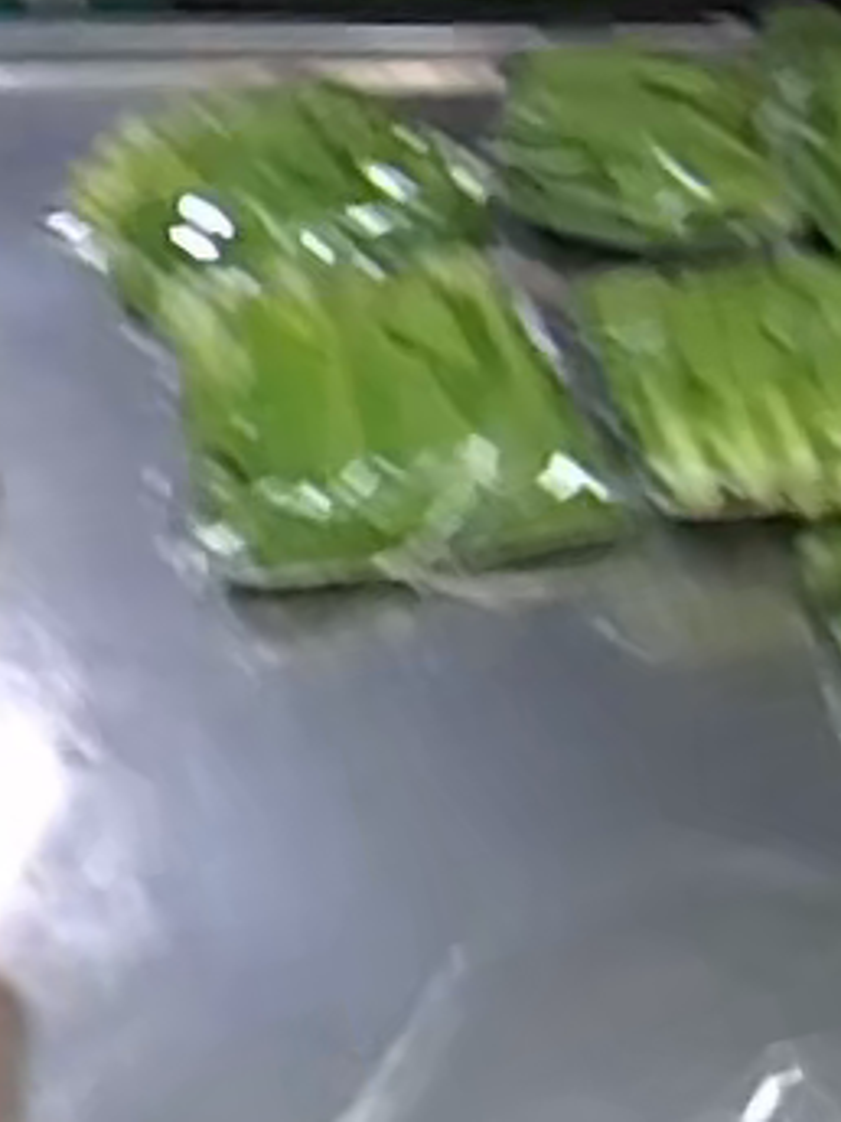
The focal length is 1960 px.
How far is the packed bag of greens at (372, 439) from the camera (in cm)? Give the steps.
Edges: (192, 508), (634, 511)
Actual size ~ 21.4 cm
Apparent size = sqrt((634 - 192)**2 + (511 - 508)**2) = 442 px
Distance from the camera = focal length * actual size / apparent size = 1960 * 21.4 / 442 = 94.9 cm
